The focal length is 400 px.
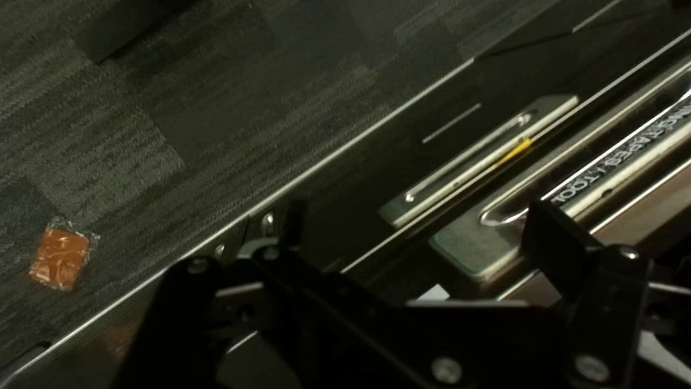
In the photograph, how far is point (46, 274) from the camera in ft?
3.33

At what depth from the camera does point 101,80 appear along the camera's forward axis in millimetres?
957

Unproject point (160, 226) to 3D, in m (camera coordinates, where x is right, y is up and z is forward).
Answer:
(-0.491, -0.079, 1.038)

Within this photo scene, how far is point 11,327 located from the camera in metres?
1.03

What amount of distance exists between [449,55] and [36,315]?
1.29 metres

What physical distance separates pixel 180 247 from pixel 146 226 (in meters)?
0.10

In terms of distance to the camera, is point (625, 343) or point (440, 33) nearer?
point (625, 343)

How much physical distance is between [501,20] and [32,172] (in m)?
1.27

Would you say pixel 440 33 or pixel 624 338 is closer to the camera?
pixel 624 338

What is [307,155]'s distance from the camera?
106.7 centimetres

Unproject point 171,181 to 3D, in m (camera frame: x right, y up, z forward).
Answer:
(-0.455, 0.036, 1.023)

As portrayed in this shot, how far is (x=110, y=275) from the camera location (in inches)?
41.02

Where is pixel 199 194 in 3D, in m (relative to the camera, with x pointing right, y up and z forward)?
(-0.389, 0.004, 1.040)

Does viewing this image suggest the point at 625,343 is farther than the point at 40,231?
No

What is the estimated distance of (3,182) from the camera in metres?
0.96

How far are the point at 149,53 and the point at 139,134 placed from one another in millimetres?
199

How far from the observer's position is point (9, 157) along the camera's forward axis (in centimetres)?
95.6

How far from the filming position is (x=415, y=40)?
3.478ft

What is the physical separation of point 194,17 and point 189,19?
0.046 feet

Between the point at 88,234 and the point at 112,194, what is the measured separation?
0.12m

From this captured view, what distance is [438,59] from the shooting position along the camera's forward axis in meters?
1.08
